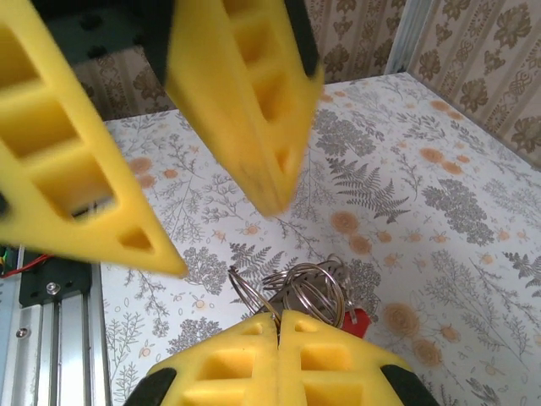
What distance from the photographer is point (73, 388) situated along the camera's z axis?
0.313 m

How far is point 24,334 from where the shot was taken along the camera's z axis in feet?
1.120

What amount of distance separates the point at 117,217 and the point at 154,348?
0.328 m

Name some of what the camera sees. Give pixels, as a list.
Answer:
- keys [357, 322]

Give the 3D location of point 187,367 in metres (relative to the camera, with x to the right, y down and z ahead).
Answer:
(-0.017, 0.032, 0.063)

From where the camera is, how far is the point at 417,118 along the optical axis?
65.6 centimetres

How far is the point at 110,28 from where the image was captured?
0.101 meters

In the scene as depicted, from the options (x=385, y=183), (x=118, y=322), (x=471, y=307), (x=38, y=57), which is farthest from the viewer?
(x=385, y=183)

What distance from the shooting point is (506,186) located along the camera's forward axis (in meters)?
0.535

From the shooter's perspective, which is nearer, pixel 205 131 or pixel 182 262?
pixel 182 262

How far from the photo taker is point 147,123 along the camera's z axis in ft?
1.965

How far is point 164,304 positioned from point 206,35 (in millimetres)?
354

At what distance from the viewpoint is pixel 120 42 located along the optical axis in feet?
0.355

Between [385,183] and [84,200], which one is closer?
[84,200]

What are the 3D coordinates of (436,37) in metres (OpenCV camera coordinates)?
(0.372, -0.375, 0.741)

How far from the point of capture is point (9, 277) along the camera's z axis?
383mm

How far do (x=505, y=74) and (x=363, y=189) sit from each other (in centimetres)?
39.1

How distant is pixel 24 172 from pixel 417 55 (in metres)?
0.920
